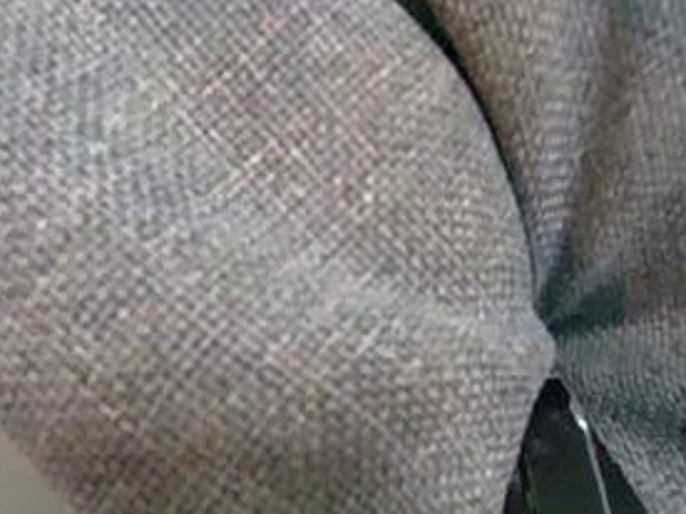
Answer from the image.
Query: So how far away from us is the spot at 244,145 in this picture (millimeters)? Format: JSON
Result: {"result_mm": 66}
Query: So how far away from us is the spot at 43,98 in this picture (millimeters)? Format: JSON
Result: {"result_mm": 62}
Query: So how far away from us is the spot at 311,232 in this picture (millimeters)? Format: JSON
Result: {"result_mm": 65}
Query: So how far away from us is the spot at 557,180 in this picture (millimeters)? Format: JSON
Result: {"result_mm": 78}
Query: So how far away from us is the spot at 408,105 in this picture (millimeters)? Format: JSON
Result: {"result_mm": 69}
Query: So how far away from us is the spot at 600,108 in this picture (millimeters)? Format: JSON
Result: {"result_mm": 77}
